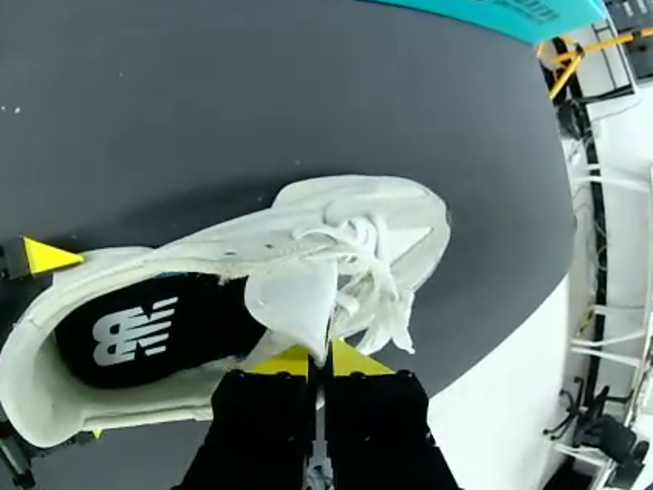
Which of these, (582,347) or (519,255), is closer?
(519,255)

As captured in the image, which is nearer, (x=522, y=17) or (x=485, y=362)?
(x=522, y=17)

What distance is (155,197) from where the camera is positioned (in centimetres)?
19.0

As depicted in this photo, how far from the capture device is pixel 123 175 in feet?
0.587

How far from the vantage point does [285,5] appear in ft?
0.719

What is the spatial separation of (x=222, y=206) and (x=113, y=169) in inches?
3.12

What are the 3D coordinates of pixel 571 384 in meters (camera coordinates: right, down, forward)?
(2.271, 1.343, 2.212)

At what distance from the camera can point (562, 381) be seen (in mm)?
2078

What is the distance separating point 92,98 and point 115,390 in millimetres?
186

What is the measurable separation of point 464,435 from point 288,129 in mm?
1896

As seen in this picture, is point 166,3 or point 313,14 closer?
point 166,3

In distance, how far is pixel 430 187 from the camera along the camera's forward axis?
28.9 centimetres

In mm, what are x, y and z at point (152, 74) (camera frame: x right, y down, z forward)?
(-121, -116, 181)

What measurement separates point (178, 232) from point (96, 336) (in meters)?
0.086

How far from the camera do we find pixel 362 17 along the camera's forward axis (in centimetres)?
25.2

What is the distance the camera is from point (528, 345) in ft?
5.617

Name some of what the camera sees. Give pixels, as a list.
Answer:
- tongue (293, 300)

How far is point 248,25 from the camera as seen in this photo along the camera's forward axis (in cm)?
20.7
